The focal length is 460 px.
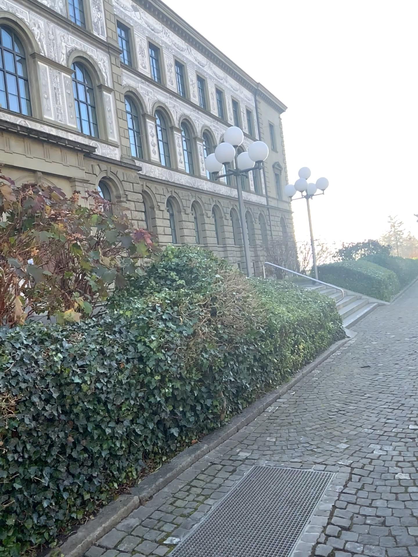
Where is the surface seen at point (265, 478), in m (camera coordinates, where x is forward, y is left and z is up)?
(3.42, -0.43, -1.53)

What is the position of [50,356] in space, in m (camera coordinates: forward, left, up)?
(3.08, 1.05, -0.56)

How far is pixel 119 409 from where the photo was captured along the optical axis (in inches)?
135

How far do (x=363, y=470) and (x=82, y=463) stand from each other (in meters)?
2.01

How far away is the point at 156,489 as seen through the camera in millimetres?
3359

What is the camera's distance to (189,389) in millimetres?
4422

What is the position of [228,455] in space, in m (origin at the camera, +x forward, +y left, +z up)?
(3.94, -0.18, -1.56)

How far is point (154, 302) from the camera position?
4.23 meters

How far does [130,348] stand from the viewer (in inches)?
148

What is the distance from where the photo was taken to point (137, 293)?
180 inches

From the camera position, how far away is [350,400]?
4934mm

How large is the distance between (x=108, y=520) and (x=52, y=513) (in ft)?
1.27

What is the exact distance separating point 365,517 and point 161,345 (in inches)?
83.0

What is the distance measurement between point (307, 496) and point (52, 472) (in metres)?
1.66

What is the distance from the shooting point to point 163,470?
3.64 m

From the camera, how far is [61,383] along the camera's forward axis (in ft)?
10.0
